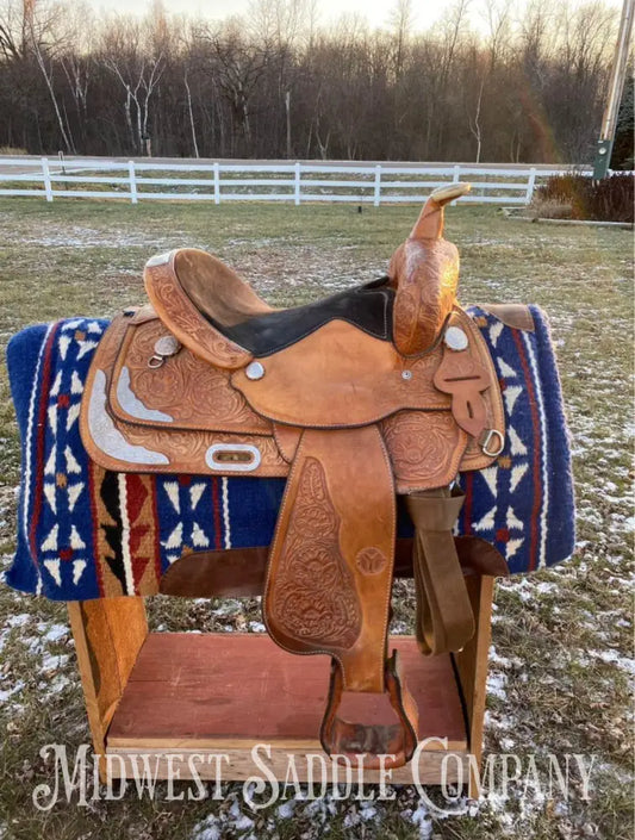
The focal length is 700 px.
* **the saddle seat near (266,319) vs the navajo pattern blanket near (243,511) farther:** the saddle seat
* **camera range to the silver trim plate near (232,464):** 105 centimeters
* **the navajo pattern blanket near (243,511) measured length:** 84 centimeters
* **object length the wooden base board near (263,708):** 68 centimeters
